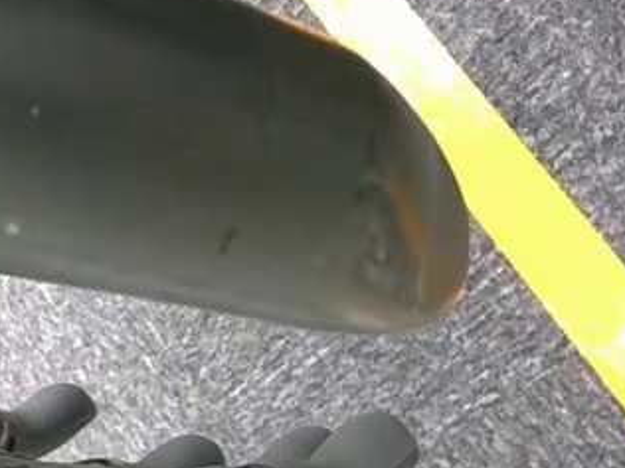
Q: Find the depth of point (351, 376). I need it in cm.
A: About 68.2 cm
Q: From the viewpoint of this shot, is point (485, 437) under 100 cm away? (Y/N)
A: Y
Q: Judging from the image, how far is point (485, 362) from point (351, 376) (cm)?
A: About 11.0 cm
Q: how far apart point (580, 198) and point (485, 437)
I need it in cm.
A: About 18.1 cm
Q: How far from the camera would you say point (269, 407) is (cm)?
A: About 72.6 cm
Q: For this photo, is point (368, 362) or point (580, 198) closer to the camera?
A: Point (580, 198)
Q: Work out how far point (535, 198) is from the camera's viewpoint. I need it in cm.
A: About 59.1 cm
